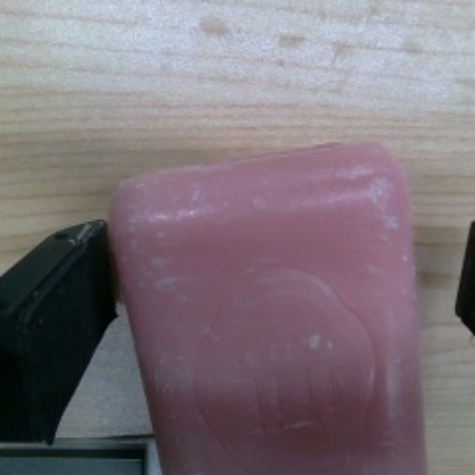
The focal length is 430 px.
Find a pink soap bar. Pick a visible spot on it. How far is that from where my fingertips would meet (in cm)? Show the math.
Where the fingertips would meet: pixel (280, 245), depth ≈ 11.2 cm
Pink soap bar: pixel (264, 242), depth ≈ 7.0 cm
Ahead = object depth − fingertip depth = 7.0 − 11.2 = -4.2 cm
Right of the fingertips ≈ -0.6 cm
Down from the fingertips ≈ -0.1 cm
Straight-line distance = √(ahead² + right² + down²) = √((-4.2)² + (-0.6)² + (-0.1)²) = 4.2 cm
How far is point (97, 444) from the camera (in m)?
0.109
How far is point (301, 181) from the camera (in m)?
0.070
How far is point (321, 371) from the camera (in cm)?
7.4
